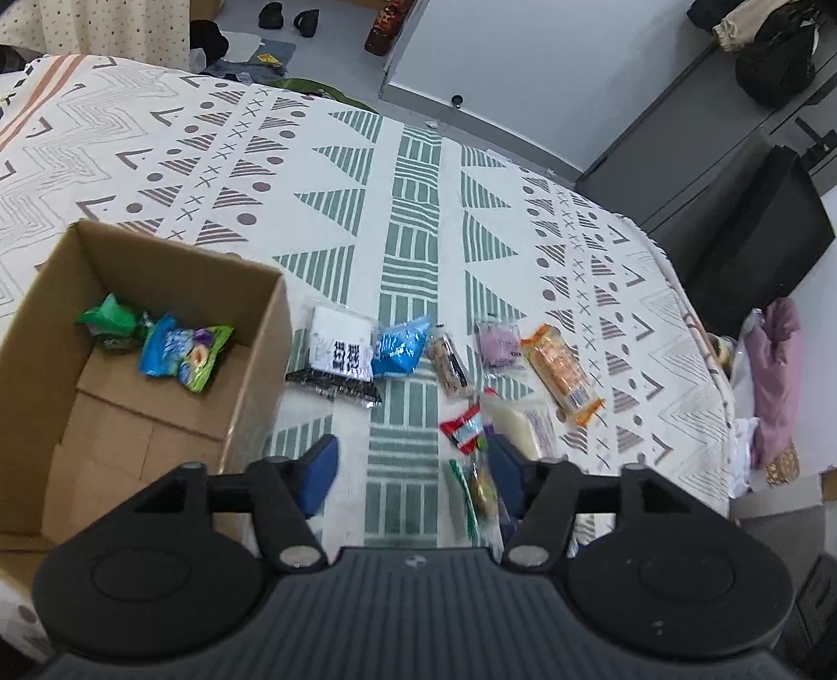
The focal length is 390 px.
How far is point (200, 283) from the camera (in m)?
0.200
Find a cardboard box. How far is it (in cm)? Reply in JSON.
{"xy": [88, 428], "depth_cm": 19.4}
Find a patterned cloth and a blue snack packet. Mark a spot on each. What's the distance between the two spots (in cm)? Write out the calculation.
Patterned cloth: pixel (396, 223), depth ~ 38.6 cm
Blue snack packet: pixel (399, 348), depth ~ 29.8 cm
Difference across the image ~ 12.9 cm
Depth difference = 38.6 - 29.8 = 8.8 cm
Total distance = sqrt(difference across the image**2 + depth difference**2) = sqrt(12.9**2 + 8.8**2) = 15.6 cm
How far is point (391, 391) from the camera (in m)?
0.307
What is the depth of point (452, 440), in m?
0.305
